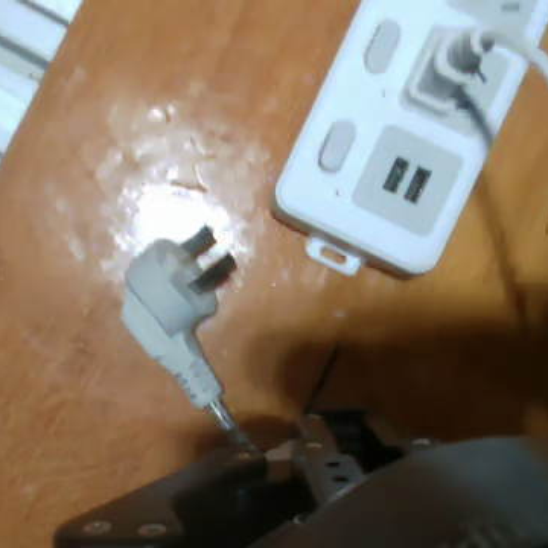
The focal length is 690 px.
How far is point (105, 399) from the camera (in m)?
0.33
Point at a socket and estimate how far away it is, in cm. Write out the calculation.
Location: (385, 160)
Edges: (326, 79), (486, 154)
Apparent size = sqrt((486 - 326)**2 + (154 - 79)**2) = 177 px
Physical size ~ 7.5 cm
Distance from the camera = focal length * physical size / apparent size = 690 * 7.5 / 177 = 29.2 cm
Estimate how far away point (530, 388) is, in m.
0.33
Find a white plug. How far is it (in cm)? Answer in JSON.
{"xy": [169, 302], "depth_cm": 29.5}
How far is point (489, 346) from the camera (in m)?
0.33
